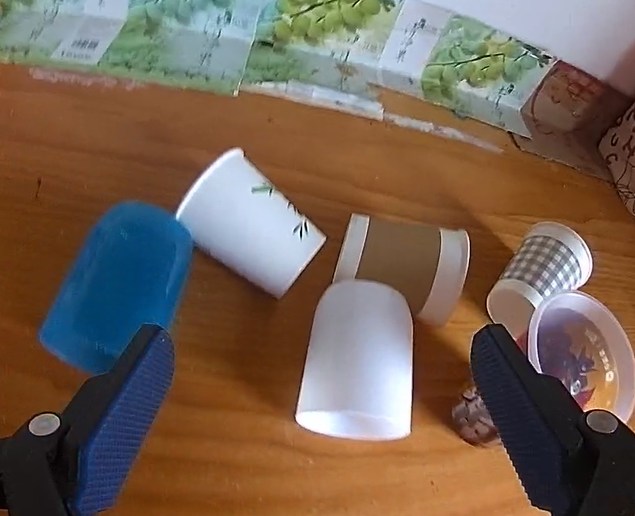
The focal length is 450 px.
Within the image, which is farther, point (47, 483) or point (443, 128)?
point (443, 128)

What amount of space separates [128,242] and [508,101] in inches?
20.01

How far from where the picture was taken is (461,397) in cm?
30.4

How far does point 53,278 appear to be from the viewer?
0.889 ft

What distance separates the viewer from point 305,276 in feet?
1.08

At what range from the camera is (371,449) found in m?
0.27

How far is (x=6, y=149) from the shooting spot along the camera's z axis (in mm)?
310

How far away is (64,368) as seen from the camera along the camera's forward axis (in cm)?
24.5

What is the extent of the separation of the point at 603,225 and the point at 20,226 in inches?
23.83

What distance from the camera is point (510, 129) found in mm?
516

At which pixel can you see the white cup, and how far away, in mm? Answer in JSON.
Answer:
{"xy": [360, 365], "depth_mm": 245}

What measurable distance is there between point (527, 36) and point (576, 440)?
525 millimetres

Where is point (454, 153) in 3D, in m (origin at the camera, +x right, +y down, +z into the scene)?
(0.148, -0.111, 0.460)

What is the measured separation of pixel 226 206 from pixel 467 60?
15.13 inches

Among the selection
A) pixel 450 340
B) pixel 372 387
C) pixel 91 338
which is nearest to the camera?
pixel 91 338

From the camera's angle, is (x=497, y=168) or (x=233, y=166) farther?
(x=497, y=168)

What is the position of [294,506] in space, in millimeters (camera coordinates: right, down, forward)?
(-14, 150, 241)

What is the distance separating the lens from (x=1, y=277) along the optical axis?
0.26 m
